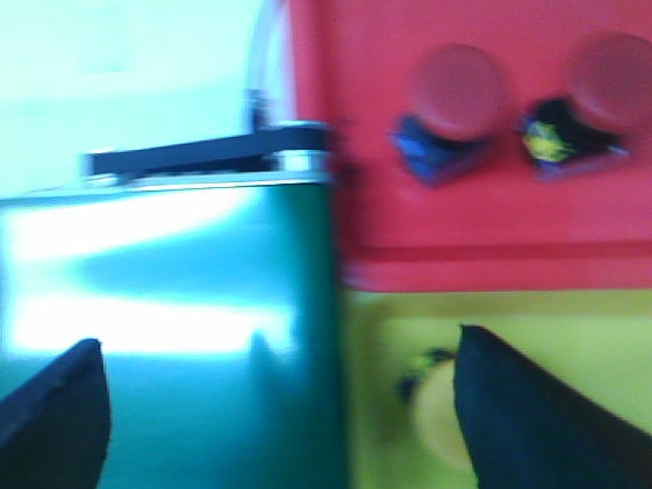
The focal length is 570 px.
The axial distance from the jaws to the yellow tray at <571, 344> is 13.3cm.
The gap between the jaw tips and the green belt at <141, 292> is about 12.6cm.
The left/right gap between the gripper fingers and the yellow tray at <571, 344> measures 13.7cm right.
